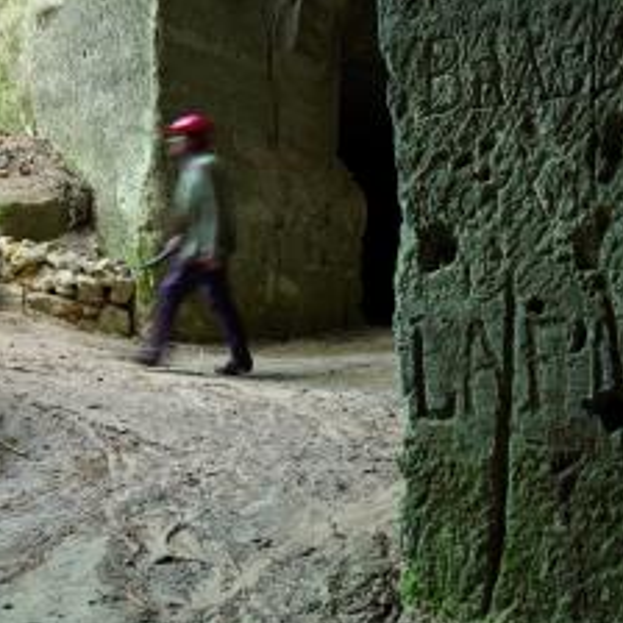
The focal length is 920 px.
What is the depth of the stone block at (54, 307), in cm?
621.1
